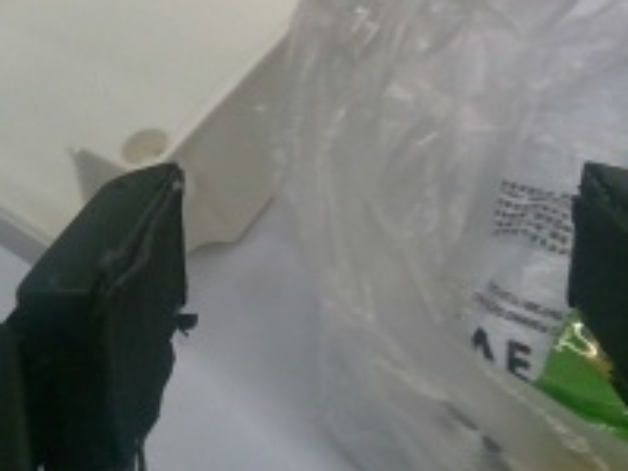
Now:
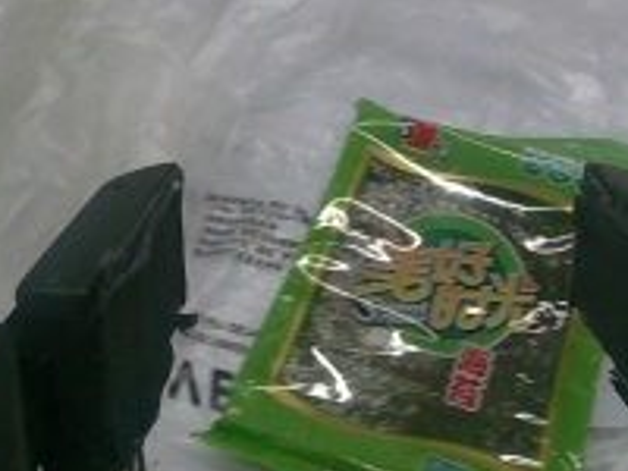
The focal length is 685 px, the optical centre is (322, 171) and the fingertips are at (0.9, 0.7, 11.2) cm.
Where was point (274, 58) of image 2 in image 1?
[565, 62]
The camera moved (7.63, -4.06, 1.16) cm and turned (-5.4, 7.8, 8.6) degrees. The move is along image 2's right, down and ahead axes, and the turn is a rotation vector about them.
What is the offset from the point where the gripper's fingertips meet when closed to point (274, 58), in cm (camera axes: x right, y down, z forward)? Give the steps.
Same point in image 1: (565, 62)
Lens distortion: small
Without the rotation = (565, 62) rotated by (5.4, -7.8, -8.6) degrees = (445, -28)
Shift in x = 445 − 274 = 171 px
Pixels from centre = 445 − 322 = 123 px
Depth = (focal length × move right − pixels from centre × move ahead) / shift = (685 × 7.63 − 123 × 1.16) / 171 = (5226.55 − 142.68) / 171 = 5083.87 / 171 = 29.7 cm
Right of the camera = (x − centre x) × depth / focal length = (274 − 322) × 29.7 / 685 = -2.1 cm
Down from the camera = (y − centre y) × depth / focal length = (58 − 171) × 29.7 / 685 = -4.9 cm
Offset = (right, down, depth) − fingertips = (-2.1, -4.9, 29.7) − (0.9, 0.7, 11.2) = (-3.0, -5.6, 18.5) cm
If I closed now, would that point be between the fingertips? no
